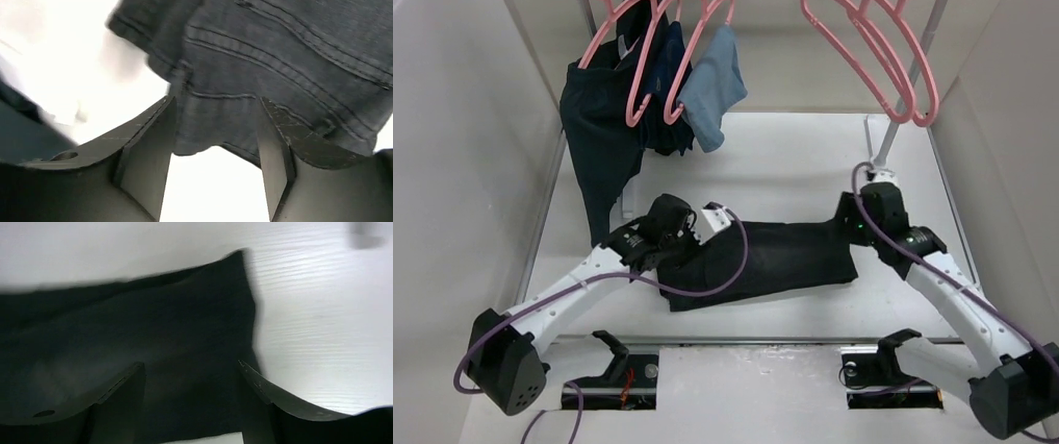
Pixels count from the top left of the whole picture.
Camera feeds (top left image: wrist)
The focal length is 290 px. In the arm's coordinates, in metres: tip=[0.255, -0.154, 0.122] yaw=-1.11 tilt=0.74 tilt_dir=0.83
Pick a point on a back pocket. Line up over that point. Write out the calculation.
Back pocket: pixel (318, 30)
Where the gripper would land: (242, 77)
Error right in the picture: about 0.050 m
Error up in the picture: about 0.033 m
Picture right, in the arm's axes = (cos(yaw), sin(yaw)) = (cos(-1.11), sin(-1.11)) = (0.445, -0.896)
Picture up, in the arm's axes = (-sin(yaw), cos(yaw)) = (0.896, 0.445)
Move = error right * picture right + error up * picture up = 0.050 * (0.445, -0.896) + 0.033 * (0.896, 0.445) = (0.052, -0.030) m
New position = tip + move = (0.255, -0.154) + (0.052, -0.030) = (0.307, -0.184) m
Distance to move = sqrt(0.052^2 + (-0.030)^2) = 0.060 m
Already lined up (within 0.02 m)? 0.060 >= 0.02, so no
